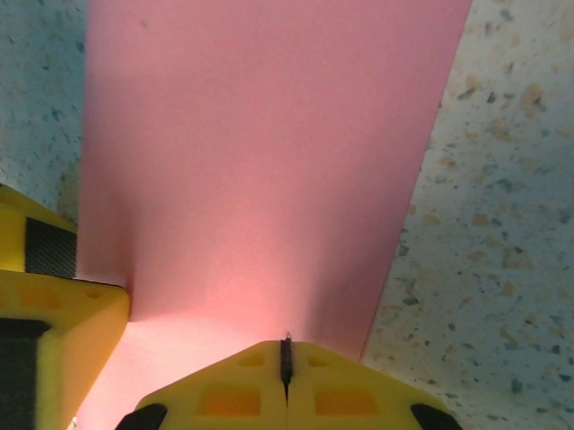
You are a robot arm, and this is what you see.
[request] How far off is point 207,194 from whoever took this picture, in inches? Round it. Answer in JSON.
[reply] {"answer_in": 4}
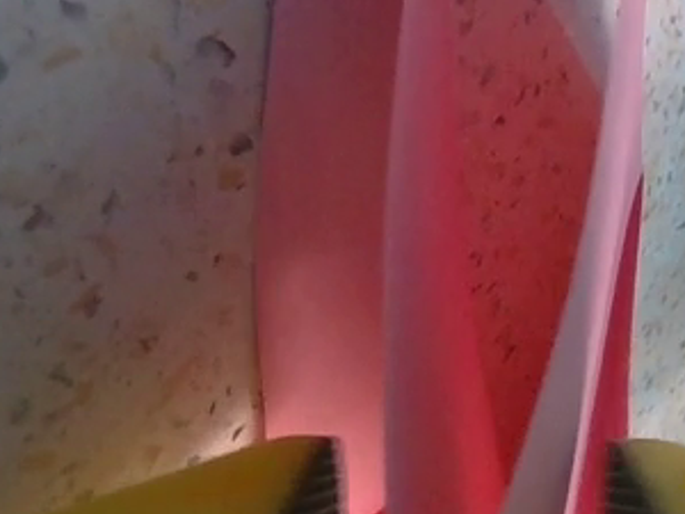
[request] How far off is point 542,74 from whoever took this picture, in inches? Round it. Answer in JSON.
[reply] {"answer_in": 5}
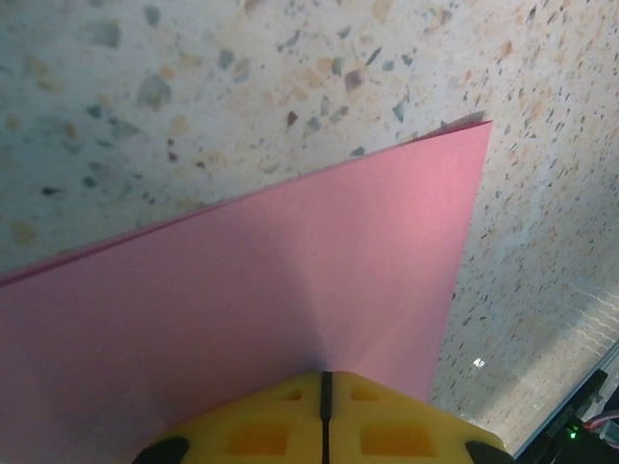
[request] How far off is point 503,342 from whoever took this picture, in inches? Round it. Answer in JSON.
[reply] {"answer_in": 7}
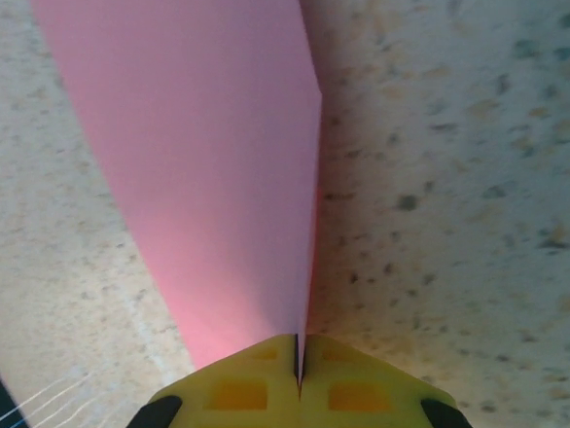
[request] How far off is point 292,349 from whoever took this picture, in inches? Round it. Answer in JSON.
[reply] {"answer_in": 3}
